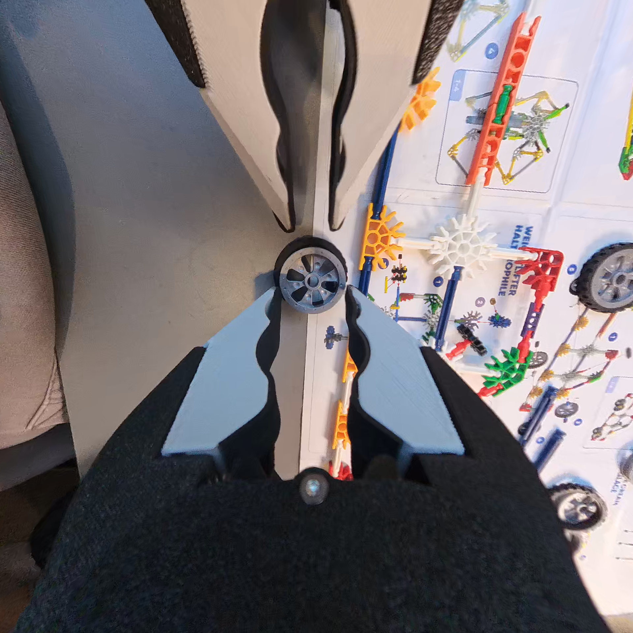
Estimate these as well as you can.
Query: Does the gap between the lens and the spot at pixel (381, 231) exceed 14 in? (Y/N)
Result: N
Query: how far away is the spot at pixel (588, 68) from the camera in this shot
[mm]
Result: 140 mm
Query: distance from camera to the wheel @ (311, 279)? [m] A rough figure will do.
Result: 0.15 m
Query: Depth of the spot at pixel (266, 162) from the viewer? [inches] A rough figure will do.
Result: 4 in
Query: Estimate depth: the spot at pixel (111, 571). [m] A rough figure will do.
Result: 0.04 m
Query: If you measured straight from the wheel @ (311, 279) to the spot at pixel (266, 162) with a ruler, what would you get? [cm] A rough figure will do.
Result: 7 cm
